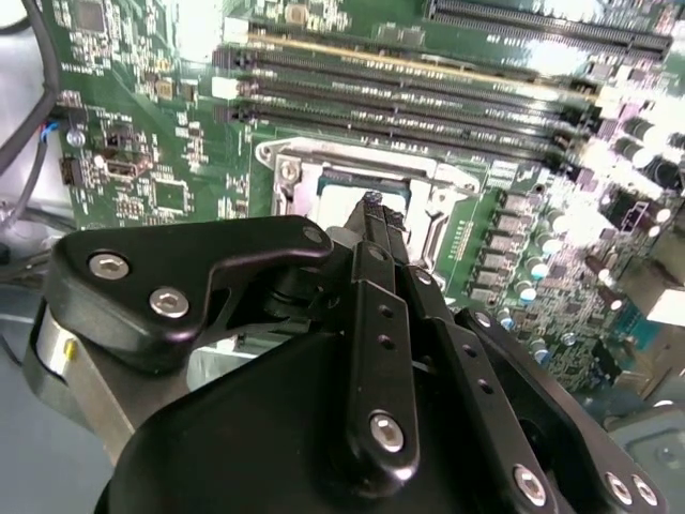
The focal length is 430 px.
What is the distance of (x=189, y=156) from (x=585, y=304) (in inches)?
8.46

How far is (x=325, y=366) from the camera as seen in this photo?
3.15 inches

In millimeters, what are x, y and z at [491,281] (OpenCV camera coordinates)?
(76, 13, 213)

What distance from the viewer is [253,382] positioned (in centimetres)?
6.9

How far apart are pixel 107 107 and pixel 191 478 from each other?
18.3cm

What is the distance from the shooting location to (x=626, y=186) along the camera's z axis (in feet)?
0.626

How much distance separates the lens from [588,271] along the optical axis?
0.215 metres

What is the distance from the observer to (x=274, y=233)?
0.105m

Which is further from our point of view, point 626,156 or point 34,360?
point 626,156

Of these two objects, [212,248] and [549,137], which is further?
[549,137]

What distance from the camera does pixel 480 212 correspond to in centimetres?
20.1

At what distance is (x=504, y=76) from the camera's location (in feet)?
0.553

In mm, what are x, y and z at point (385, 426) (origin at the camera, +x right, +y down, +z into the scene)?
(7, 26, 63)

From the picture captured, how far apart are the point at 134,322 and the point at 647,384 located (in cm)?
24.8

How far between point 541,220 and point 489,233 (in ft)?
0.081

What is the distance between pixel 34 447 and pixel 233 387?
7.12 inches

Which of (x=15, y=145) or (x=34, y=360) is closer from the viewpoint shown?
(x=34, y=360)

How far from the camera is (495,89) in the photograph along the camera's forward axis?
0.170 metres

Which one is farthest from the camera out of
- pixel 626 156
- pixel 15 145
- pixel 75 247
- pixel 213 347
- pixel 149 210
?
pixel 213 347

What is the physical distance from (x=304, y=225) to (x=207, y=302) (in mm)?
45

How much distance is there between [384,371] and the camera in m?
0.074

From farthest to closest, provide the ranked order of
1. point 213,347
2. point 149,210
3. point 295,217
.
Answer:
point 213,347
point 149,210
point 295,217

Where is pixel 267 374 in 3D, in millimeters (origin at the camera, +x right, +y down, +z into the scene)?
(-13, 20, 72)
